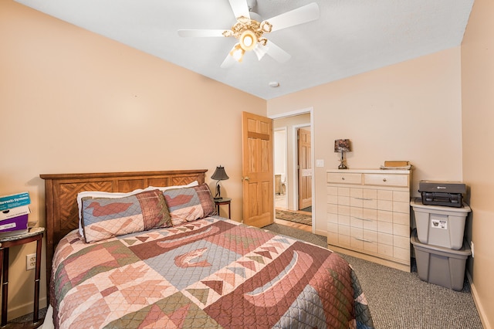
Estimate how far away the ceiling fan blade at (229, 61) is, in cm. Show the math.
Endpoints: (231, 55), (222, 68)
Real span ≈ 15.4 cm
Span in the image = √((231 - 222)² + (68 - 55)²) = 16 px
Focal length ≈ 200 px
Depth = focal length · real span / span in the image = 200 · 15.4 / 16 = 192.5 cm
